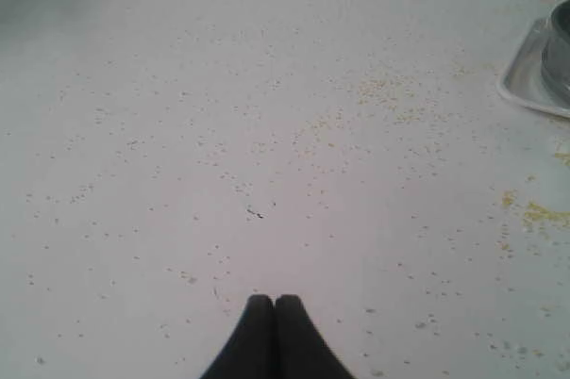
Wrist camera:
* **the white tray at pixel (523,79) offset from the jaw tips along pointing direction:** 34.7 cm
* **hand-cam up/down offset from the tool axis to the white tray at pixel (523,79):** 2.9 cm up
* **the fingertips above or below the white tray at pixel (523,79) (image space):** below
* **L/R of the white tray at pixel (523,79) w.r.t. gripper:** right
